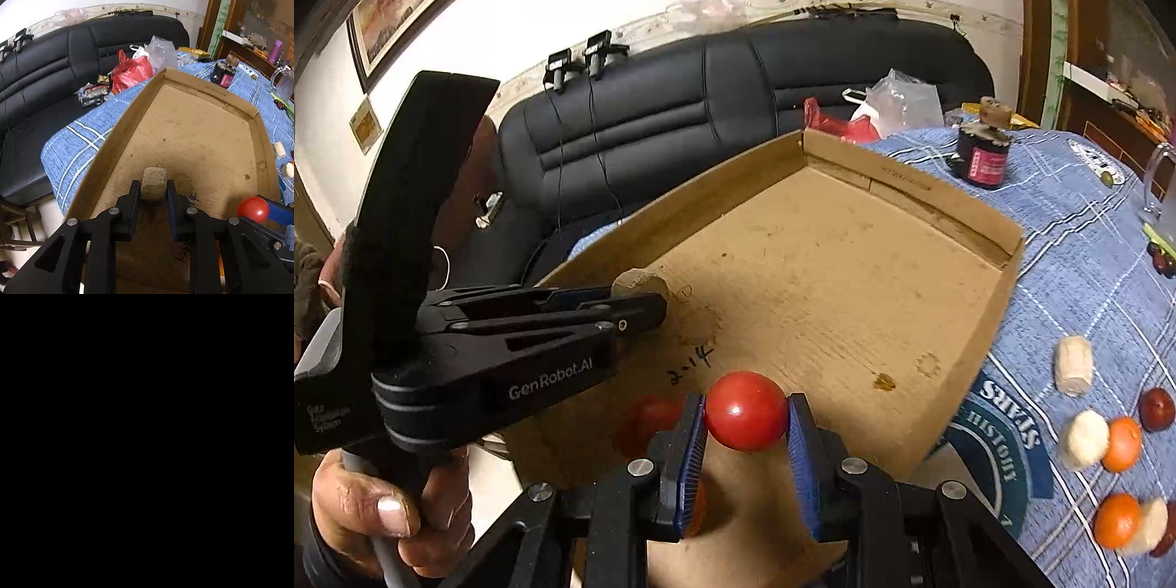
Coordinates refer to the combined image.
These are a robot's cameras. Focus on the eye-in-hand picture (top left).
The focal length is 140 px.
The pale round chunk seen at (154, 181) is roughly 20 millimeters across.
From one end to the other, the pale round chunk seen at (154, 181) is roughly 29 millimeters.
